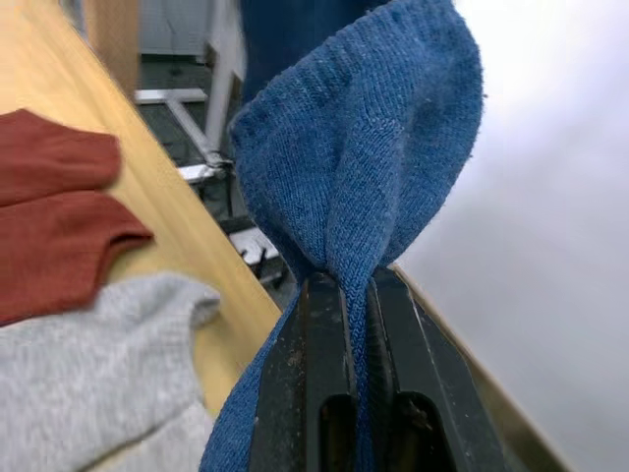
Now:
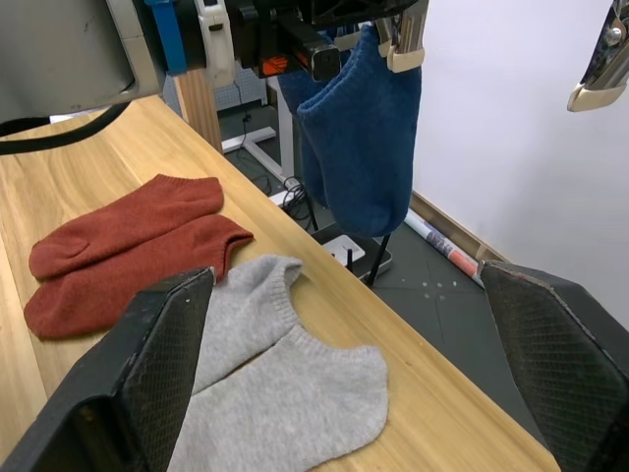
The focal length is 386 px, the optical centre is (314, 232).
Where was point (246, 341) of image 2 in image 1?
[104, 425]
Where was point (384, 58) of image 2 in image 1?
moved
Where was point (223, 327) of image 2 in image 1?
[69, 393]
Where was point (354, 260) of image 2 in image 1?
[266, 259]
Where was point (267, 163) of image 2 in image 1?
[190, 129]
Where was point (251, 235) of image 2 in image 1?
[150, 235]
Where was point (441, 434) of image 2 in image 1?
out of view
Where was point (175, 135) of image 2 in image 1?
[68, 60]
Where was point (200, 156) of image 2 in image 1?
[98, 100]
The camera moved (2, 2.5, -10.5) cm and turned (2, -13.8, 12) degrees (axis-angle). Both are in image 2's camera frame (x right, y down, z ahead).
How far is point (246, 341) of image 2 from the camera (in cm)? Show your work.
Match in image 1: (104, 425)
Lens distortion: small
Without the rotation = (104, 425) rotated by (-2, 13.8, -12) degrees = (251, 453)
Parallax in y = 453 − 341 = 112 px
Pixels from centre = 453 − 232 = 221 px
Depth = (focal length × move down − pixels from centre × move ahead) / parallax = (386 × 2.5 − 221 × (-10.5)) / 112 = (965 − (-2320.5)) / 112 = 3285.5 / 112 = 29.3 cm
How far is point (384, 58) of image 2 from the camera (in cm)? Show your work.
Match in image 1: it moved, so can't triangulate
Estimated depth ≈ 24.7 cm
